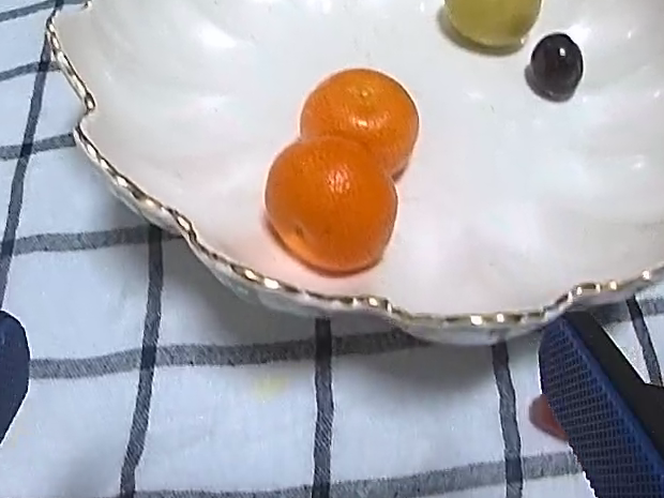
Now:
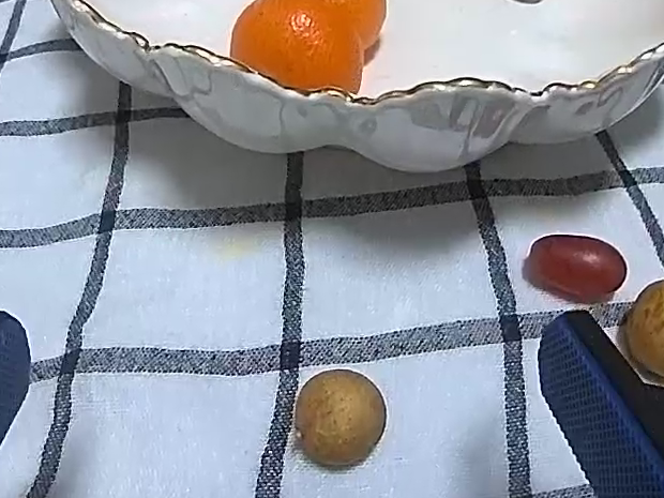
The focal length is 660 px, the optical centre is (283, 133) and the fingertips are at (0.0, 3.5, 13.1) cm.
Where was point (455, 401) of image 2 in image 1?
out of view
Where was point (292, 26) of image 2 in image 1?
[329, 186]
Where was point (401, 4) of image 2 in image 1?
[430, 105]
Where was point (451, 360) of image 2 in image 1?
out of view
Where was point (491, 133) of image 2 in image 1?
[516, 328]
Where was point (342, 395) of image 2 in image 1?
out of view
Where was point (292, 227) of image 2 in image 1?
[323, 369]
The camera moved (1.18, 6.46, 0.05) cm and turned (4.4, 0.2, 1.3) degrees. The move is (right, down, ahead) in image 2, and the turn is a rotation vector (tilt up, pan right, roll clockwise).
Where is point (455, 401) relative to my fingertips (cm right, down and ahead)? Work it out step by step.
In image 1: out of view, so can't triangulate
Depth by eye ~ 15.7 cm
Right of the camera ~ 4.5 cm
Down from the camera ~ 6.9 cm
From the fingertips = (right, down, depth) - fingertips = (4.5, 6.9, 15.7) - (0.0, 3.5, 13.1) = (4.5, 3.4, 2.6) cm
Between the fingers? no
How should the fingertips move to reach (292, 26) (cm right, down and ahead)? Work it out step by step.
In image 1: (329, 186)
Lens distortion: small
Corrected for the turn = (329, 186) rotated by (-4.4, -0.2, -1.3) degrees = (329, 236)
Shift in y = 236 - 26 = 210 px
Pixels from centre = 236 - 133 = 103 px
Depth = (focal length * move down - pixels from centre * move ahead) / shift = (660 * 6.46 - 103 * 0.05) / 210 = (4263.6 - 5.15) / 210 = 4258.45 / 210 = 20.3 cm
Right of the camera = (x - centre x) * depth / focal length = (292 - 283) * 20.3 / 660 = 0.3 cm
Down from the camera = (y - centre y) * depth / focal length = (26 - 133) * 20.3 / 660 = -3.3 cm
From the fingertips = (right, down, depth) - fingertips = (0.3, -3.3, 20.3) - (0.0, 3.5, 13.1) = (0.3, -6.8, 7.2) cm
Between the fingers? no
